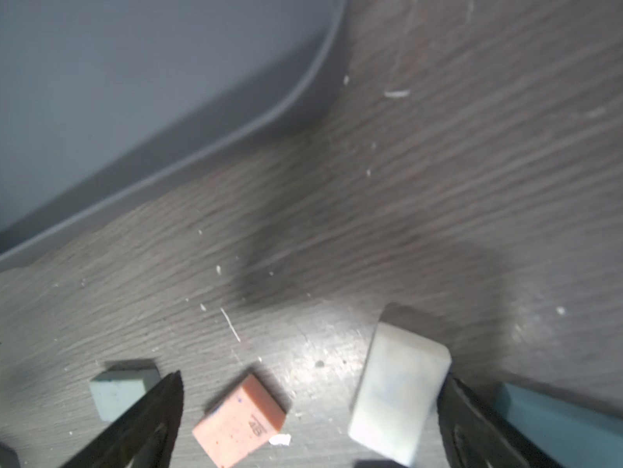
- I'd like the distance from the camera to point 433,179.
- Roughly 8.4 centimeters from the viewpoint.
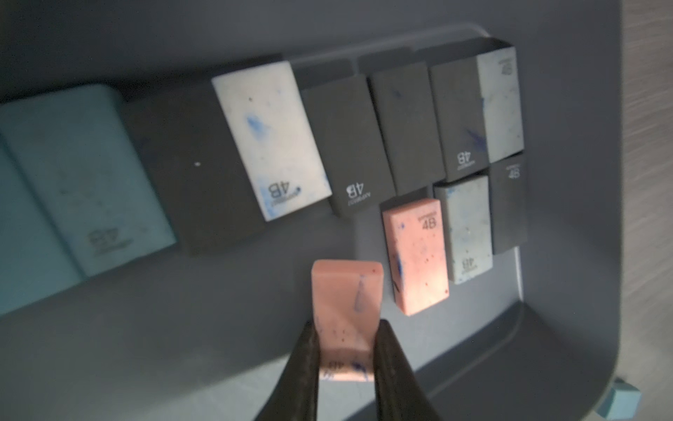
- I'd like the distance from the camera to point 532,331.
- Roughly 13.7 centimeters from the viewpoint.
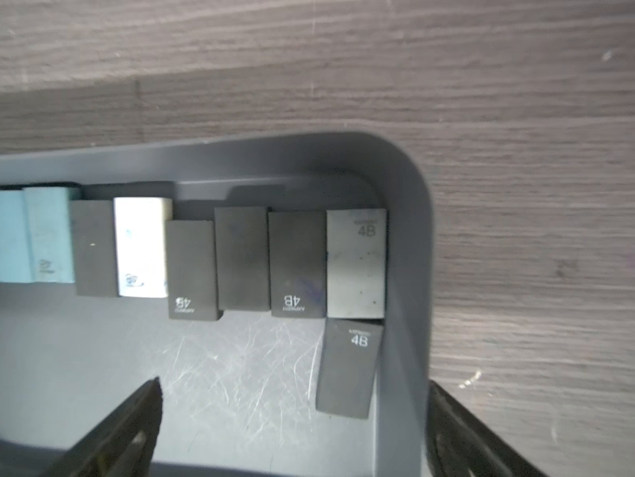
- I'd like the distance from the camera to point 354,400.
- Roughly 12.3 centimeters from the viewpoint.
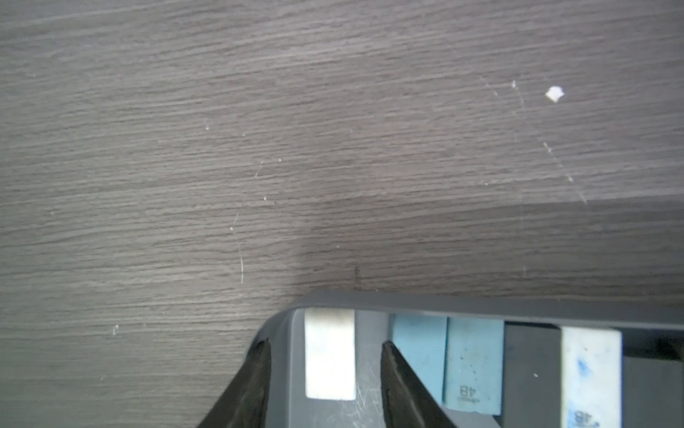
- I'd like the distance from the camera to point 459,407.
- Roughly 11.0 centimeters from the viewpoint.
